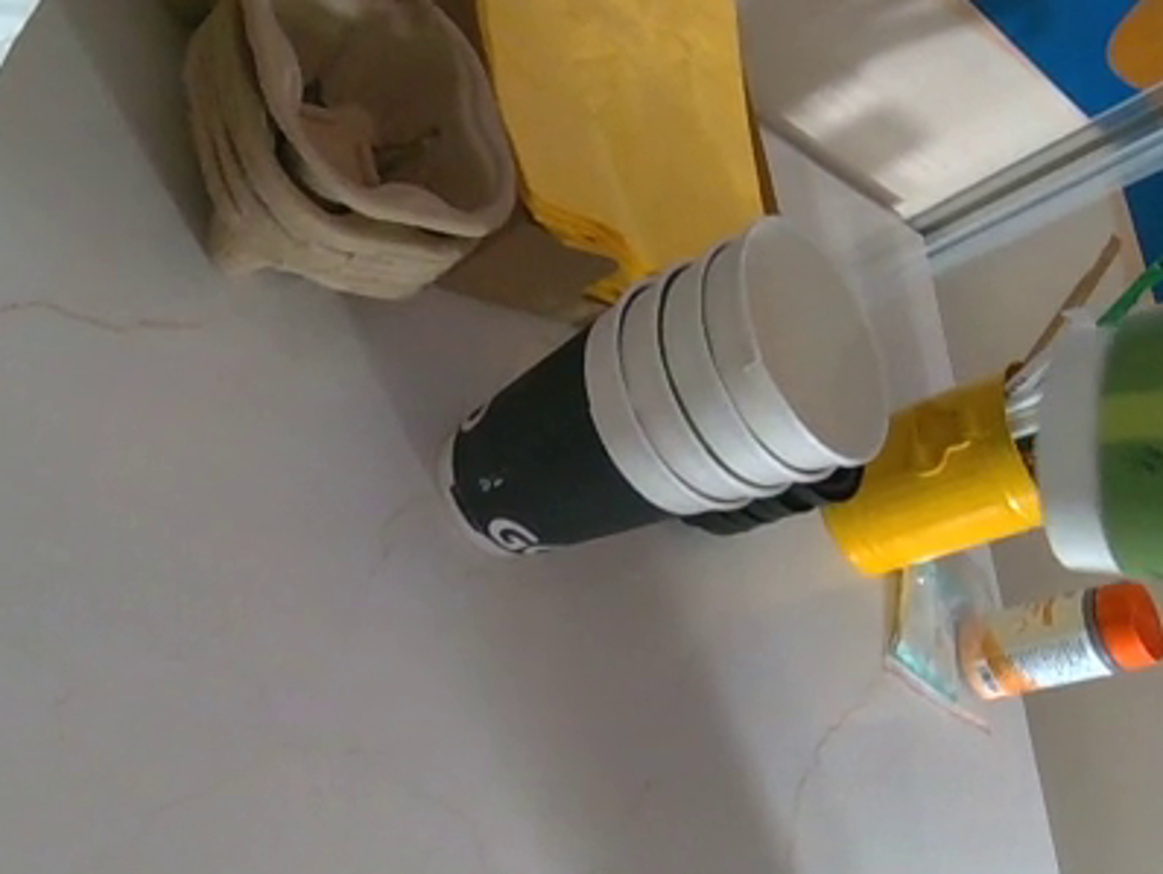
Where, right or left, would the cup be in a top-bottom flipped copy of the picture?
a) left
b) right
b) right

If the cup gets towed away from the middle of the image, which side goes first, right or left?
a) right
b) left
a) right

